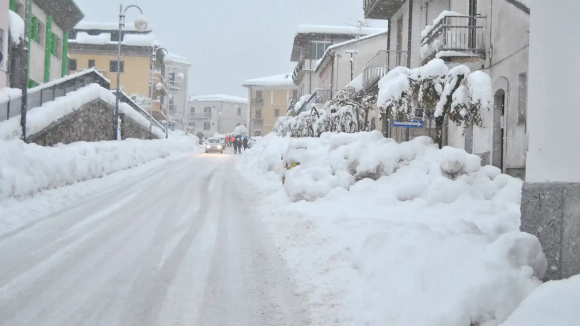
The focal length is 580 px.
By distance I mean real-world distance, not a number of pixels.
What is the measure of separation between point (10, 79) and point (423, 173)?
83.7ft

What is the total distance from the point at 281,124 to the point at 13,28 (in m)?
20.2

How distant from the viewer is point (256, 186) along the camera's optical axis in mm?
18042

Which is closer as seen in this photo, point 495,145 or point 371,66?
point 495,145

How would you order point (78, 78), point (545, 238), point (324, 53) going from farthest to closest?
point (324, 53)
point (78, 78)
point (545, 238)

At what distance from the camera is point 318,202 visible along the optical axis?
12.0m

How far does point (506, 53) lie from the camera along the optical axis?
16.3 m

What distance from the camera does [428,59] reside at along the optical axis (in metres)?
20.4

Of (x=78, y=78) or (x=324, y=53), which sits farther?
(x=324, y=53)

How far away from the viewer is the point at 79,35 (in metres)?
64.9

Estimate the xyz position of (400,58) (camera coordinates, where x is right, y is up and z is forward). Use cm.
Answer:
(529, 502, 2765)

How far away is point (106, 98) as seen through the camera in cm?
3024

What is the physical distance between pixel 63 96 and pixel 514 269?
23.7 meters

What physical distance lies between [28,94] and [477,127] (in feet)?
53.0

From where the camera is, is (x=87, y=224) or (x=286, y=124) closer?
(x=87, y=224)

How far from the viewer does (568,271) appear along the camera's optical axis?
5.39m

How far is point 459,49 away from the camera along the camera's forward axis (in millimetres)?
17867

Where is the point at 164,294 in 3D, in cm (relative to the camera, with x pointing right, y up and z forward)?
(-129, -135, 595)

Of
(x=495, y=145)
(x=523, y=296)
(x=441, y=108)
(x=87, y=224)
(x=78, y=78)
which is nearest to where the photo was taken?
(x=523, y=296)

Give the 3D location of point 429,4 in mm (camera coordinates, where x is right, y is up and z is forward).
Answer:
(6145, 6966, 25442)

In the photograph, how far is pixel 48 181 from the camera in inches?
547

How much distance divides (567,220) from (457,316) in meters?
1.88

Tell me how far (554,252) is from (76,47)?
214ft
